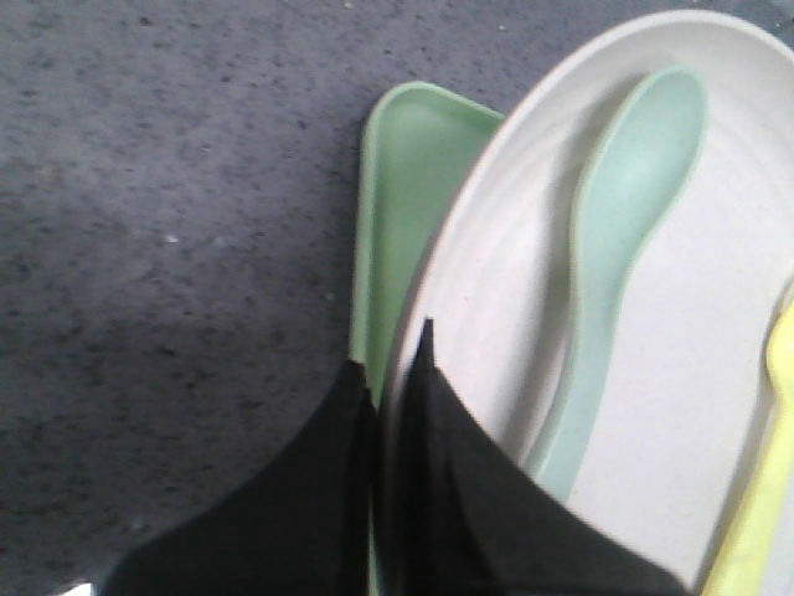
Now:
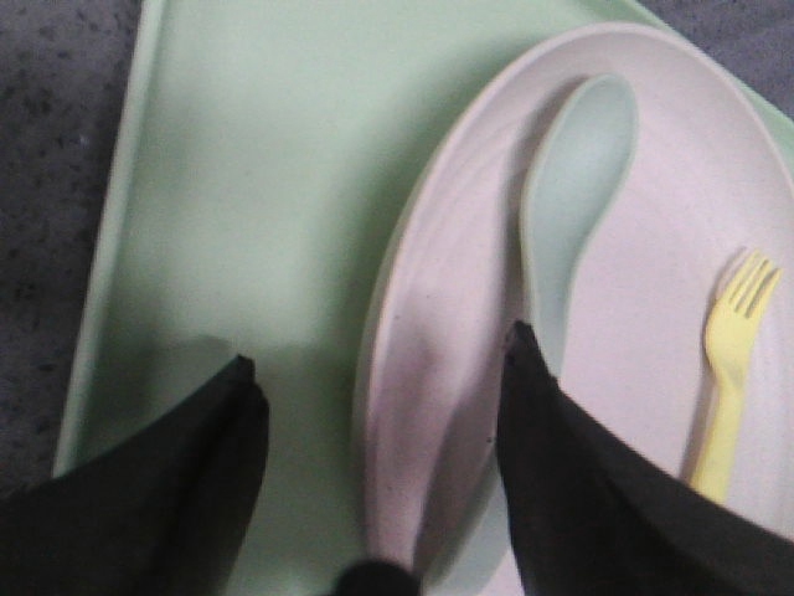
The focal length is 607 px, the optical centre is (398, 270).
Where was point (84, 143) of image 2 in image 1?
[331, 301]
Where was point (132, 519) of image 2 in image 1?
on the gripper
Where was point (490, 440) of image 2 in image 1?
hidden
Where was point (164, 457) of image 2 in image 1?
on the gripper
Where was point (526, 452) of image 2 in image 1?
on the gripper
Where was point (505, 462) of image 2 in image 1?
on the gripper
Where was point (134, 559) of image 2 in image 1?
on the gripper
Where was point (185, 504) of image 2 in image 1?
on the gripper
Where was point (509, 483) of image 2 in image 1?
on the gripper
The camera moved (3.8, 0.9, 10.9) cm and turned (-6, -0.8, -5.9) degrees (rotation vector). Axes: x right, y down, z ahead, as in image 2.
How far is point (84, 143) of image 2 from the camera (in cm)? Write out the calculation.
Match in image 1: (331, 301)
Lens distortion: small
Corrected for the turn = (331, 301) rotated by (6, 0.8, 5.9) degrees = (340, 231)
Parallax in x = 340 - 84 = 256 px
Pixels from centre = 340 - 398 = -58 px
Depth = (focal length · move right - pixels from centre · move ahead) / parallax = (607 · 3.8 - (-58) · 10.9) / 256 = (2306.6 - (-632.2)) / 256 = 2938.8 / 256 = 11.5 cm
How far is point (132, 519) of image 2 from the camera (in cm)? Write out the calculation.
Match in image 1: it moves with the camera, so can't triangulate
Depth ≈ 6.9 cm
